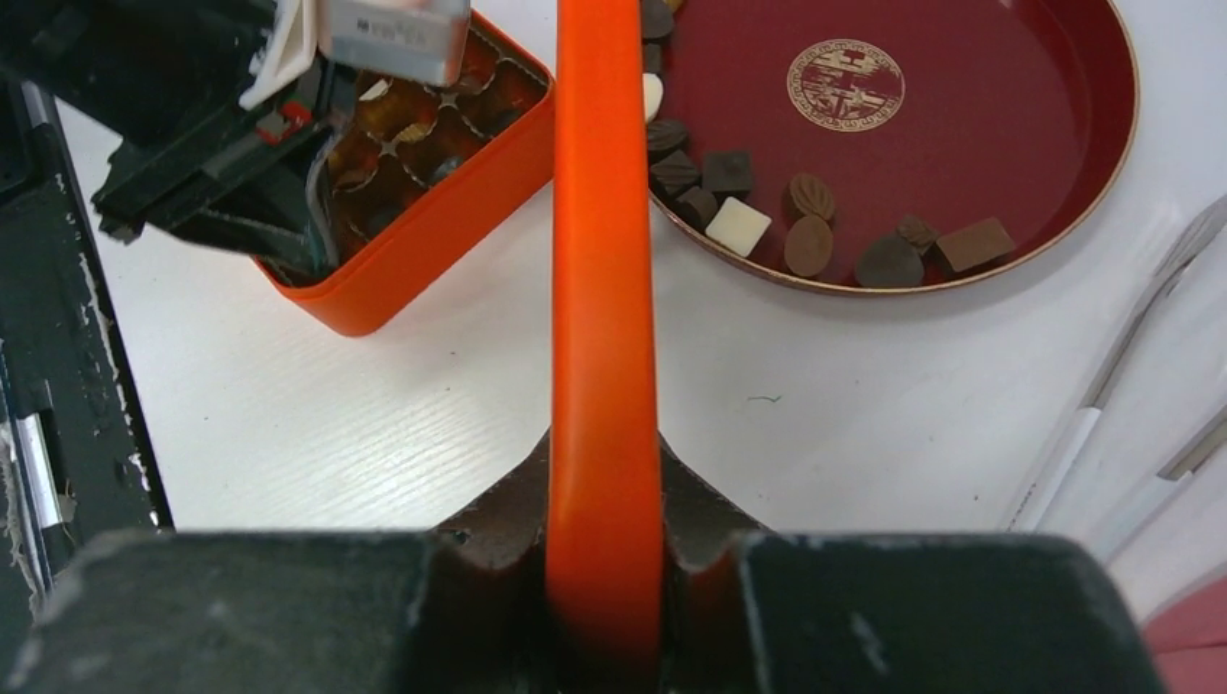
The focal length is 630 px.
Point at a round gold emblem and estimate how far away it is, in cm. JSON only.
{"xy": [845, 78], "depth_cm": 38.3}
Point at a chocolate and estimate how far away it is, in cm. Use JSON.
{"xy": [811, 239], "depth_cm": 33.2}
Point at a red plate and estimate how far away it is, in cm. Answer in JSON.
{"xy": [981, 130], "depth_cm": 36.4}
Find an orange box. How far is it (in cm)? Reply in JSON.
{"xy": [466, 206], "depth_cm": 33.8}
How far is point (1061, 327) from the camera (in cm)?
32.6
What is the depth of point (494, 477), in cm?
32.5
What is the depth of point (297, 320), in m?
0.364
